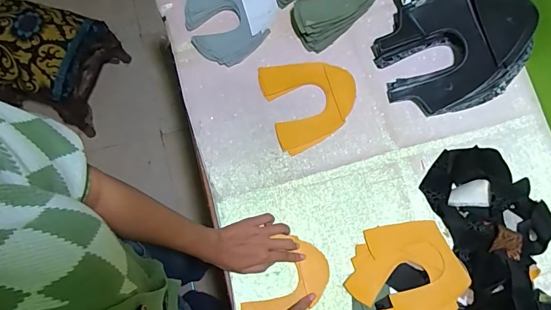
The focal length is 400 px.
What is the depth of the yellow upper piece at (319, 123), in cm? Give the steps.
Edges: (260, 89), (356, 89)
Real size ≈ 16.7 cm
Apparent size = 356 − 260 = 96 px
Distance from the camera = focal length × real size ÷ apparent size = 400 × 16.7 ÷ 96 = 69.6 cm
